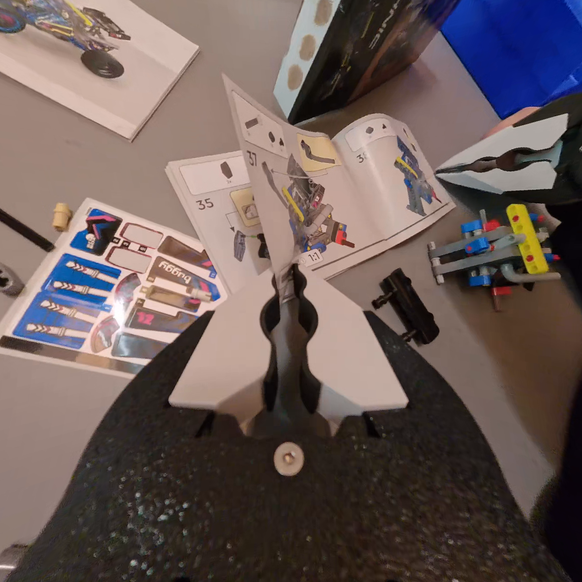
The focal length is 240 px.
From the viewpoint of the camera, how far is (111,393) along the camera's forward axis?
0.354 feet

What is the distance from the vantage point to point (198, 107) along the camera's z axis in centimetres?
16.8

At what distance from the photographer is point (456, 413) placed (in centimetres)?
6.2

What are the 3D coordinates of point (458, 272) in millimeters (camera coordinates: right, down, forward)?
(158, -17, 231)

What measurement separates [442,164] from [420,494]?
0.982ft

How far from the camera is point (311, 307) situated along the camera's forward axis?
0.329 ft

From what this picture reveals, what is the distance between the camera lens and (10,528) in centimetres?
8.7

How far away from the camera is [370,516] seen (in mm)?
43

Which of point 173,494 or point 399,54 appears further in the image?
point 399,54

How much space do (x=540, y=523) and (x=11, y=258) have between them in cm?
37.3

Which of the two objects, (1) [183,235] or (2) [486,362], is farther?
(2) [486,362]

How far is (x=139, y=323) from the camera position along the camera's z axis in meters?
0.120

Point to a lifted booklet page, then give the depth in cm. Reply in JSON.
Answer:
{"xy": [277, 188], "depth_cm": 13.7}

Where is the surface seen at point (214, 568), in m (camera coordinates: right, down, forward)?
(-0.012, 0.043, 0.038)

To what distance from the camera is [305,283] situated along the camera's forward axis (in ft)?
0.379

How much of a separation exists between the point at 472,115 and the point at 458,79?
6.8cm

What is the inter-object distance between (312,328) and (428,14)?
0.962ft

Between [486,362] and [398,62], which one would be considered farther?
[398,62]
